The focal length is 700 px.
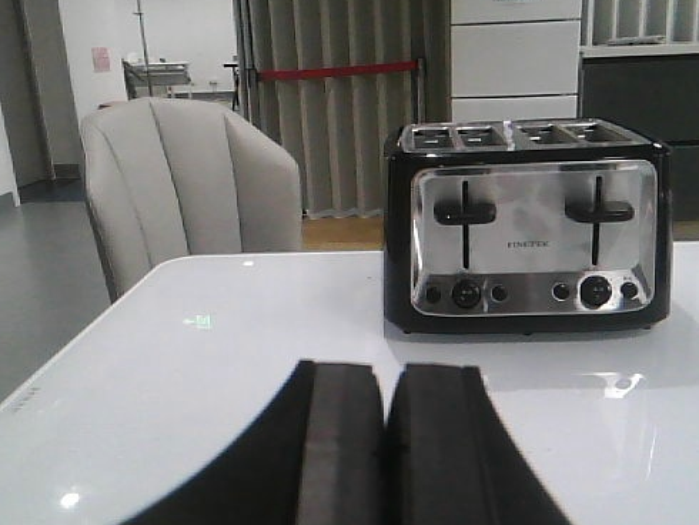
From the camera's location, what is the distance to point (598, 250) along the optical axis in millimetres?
619

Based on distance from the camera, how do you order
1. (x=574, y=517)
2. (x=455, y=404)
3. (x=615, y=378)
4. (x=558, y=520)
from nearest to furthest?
(x=558, y=520) → (x=455, y=404) → (x=574, y=517) → (x=615, y=378)

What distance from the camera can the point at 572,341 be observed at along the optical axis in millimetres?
638

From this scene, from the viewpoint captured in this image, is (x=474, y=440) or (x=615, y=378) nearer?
(x=474, y=440)

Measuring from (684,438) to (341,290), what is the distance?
0.425m

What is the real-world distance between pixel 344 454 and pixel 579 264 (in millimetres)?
574

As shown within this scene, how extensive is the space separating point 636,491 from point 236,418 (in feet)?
0.953

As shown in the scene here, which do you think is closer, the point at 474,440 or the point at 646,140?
the point at 474,440

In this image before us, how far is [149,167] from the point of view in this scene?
1615mm

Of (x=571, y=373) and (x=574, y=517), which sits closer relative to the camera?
(x=574, y=517)

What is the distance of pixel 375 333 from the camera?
68.6 cm

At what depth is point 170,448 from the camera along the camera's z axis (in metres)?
0.511

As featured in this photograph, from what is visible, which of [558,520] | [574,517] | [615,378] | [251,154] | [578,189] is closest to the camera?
[558,520]

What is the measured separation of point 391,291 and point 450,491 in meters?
0.578

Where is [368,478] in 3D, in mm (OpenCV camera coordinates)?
(2, 27, 88)

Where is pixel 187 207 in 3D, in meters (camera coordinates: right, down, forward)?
(-0.380, -0.130, 1.673)

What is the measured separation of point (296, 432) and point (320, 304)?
0.678 m

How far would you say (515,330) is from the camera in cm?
64.6

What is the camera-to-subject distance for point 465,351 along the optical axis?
63.4cm

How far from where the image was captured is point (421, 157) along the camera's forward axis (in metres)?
0.627

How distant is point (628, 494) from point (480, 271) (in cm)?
26.1

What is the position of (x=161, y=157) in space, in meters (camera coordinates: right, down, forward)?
(-0.432, -0.242, 1.645)

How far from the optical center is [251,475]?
0.086 m
